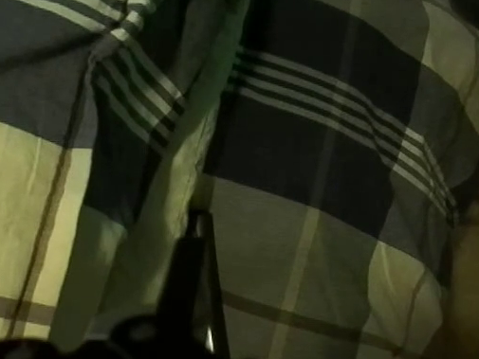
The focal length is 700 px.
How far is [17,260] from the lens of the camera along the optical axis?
1.061ft

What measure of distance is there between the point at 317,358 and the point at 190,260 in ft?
1.19

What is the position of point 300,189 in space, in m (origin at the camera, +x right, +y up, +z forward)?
(0.044, -0.007, 0.491)

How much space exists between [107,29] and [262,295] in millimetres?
218

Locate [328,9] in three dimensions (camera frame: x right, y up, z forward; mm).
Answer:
(70, 134, 542)

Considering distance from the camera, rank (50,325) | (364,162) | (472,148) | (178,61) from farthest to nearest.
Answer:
(472,148) → (364,162) → (178,61) → (50,325)

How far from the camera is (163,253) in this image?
44.5 cm

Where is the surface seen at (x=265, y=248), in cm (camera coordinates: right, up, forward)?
(1.8, -4.8, 47.8)

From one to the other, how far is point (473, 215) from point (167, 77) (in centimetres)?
89.8

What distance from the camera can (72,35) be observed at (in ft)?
1.09

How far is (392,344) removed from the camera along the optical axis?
532mm

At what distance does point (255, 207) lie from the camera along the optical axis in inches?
18.96

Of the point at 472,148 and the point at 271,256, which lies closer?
the point at 271,256

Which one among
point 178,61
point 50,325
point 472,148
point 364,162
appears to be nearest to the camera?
point 50,325

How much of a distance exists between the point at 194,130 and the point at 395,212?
7.01 inches

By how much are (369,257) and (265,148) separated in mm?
115

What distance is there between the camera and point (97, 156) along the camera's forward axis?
13.60 inches

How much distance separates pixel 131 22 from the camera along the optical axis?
0.34 meters

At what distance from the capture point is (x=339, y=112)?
1.712 feet

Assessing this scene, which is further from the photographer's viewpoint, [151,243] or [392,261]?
[392,261]

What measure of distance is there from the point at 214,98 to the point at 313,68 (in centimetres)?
9.3

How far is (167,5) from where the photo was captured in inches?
14.40

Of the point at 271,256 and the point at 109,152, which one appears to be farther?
the point at 271,256
